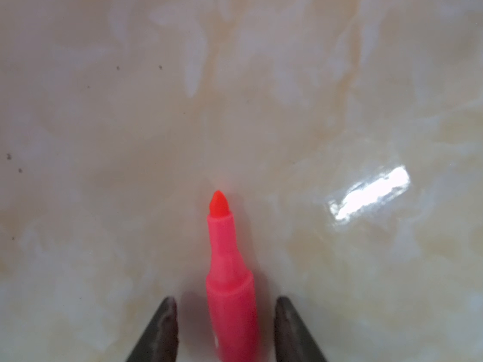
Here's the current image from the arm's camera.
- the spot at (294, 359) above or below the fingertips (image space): Below.
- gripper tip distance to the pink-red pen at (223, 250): 2.2 cm.
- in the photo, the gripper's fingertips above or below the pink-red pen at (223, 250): Below.
